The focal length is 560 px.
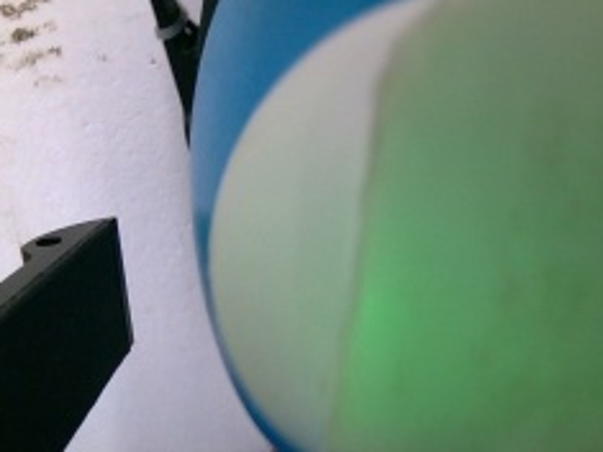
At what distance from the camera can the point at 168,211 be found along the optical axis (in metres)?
0.264

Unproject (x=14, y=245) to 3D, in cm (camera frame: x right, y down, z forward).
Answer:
(-13.7, 0.9, 27.7)

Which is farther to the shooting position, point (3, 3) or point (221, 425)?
point (221, 425)

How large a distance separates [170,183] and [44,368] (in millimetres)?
190

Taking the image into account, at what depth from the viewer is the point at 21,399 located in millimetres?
72

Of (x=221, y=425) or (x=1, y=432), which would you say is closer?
(x=1, y=432)

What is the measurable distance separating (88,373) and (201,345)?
0.637 feet

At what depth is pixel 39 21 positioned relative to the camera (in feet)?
0.825

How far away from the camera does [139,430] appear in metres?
0.292

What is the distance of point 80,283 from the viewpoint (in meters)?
0.086

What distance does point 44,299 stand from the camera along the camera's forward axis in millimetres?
77

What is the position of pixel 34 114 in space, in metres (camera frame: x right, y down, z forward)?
(-0.120, -0.051, 0.261)

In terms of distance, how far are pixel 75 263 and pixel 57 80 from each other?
20.0cm

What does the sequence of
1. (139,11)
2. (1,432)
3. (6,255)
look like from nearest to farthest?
(1,432)
(139,11)
(6,255)

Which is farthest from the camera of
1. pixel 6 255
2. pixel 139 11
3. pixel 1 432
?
pixel 6 255

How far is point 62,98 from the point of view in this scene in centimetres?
25.8

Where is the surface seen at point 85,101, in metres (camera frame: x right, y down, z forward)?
(-0.096, -0.056, 0.257)

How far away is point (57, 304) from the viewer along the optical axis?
80 mm

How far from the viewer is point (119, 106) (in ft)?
0.839

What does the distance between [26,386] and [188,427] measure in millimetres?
232

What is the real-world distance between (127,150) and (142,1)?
65mm
